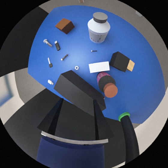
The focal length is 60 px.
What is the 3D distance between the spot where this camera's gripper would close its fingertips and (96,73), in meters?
0.140

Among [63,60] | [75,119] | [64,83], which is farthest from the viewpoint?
[75,119]

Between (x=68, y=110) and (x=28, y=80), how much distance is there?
7.111 ft

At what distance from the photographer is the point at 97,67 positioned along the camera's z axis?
15.7 cm

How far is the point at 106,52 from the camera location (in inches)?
6.98

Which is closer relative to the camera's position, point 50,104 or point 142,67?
point 142,67

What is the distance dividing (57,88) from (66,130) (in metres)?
0.461

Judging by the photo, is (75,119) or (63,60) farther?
(75,119)

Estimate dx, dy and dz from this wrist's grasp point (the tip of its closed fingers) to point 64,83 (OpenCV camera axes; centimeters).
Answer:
(-4.3, -3.3, 4.1)

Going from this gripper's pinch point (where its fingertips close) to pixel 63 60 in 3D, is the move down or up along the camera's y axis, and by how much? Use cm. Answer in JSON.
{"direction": "up", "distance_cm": 13.1}

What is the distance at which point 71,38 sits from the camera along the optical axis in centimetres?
17.4

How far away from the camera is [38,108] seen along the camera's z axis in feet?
1.284

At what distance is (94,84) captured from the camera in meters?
0.232

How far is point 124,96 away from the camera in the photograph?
23.2cm

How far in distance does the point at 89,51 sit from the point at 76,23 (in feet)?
0.510

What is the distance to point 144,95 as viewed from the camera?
0.206 meters

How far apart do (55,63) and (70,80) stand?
14.3 cm

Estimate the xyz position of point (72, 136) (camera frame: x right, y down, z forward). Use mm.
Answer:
(-100, 468, 336)

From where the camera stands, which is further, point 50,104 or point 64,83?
point 50,104

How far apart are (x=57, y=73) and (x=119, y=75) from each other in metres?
0.275

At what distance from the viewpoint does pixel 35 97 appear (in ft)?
1.508

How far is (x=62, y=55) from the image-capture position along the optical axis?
20.6cm

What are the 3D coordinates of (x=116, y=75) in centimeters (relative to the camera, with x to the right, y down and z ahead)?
(13.3, -3.5, 20.4)

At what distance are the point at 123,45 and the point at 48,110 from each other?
0.745 metres

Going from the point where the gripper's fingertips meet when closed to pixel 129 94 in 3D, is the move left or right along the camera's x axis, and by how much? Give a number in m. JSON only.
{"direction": "right", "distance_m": 0.250}

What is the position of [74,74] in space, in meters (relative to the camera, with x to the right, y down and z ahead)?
(-0.034, -0.034, 0.208)

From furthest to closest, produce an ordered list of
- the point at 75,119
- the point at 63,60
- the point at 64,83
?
the point at 75,119 > the point at 63,60 > the point at 64,83
